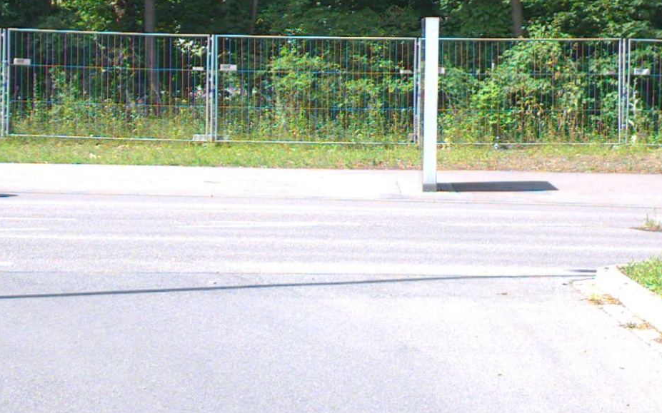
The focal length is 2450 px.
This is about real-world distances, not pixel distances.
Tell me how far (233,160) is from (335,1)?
7690mm

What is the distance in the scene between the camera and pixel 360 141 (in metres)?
41.5

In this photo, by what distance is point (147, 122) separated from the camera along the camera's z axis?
42002 mm

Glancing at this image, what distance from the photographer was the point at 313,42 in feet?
142

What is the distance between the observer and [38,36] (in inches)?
1790

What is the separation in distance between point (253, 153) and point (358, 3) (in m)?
7.17

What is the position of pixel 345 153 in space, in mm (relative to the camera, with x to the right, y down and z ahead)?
(246, -865, 40261)

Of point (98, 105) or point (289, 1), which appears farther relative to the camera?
point (289, 1)

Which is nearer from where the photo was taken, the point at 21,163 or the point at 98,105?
the point at 21,163

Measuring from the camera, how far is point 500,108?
138 feet

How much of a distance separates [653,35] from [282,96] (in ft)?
22.1

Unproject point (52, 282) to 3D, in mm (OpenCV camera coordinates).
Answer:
(-1838, 501, 16209)

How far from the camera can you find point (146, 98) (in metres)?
44.0

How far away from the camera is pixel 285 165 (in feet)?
125

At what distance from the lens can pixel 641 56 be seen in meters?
42.7

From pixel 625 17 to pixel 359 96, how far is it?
4.89m

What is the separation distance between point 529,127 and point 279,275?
2601 cm

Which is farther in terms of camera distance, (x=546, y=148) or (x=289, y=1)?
(x=289, y=1)

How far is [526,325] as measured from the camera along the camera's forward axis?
1437 centimetres

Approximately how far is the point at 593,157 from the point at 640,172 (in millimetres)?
1928

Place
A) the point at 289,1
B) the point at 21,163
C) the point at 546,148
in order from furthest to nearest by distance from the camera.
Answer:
1. the point at 289,1
2. the point at 546,148
3. the point at 21,163

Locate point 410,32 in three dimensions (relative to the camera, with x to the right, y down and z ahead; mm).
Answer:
(1444, -3115, 43923)

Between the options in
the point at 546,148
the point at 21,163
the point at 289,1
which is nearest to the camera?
the point at 21,163
